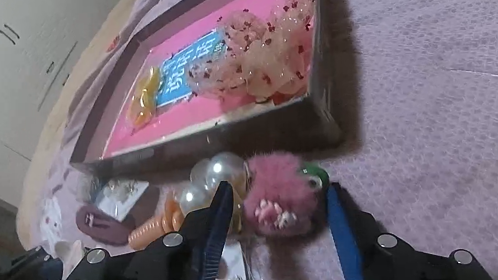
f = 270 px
(1) Could you estimate how far the fuzzy pink hair clip is from the camera?
Solution: around 108 mm
(2) how wide would u say the fuzzy pink hair clip is
Solution: around 32 mm
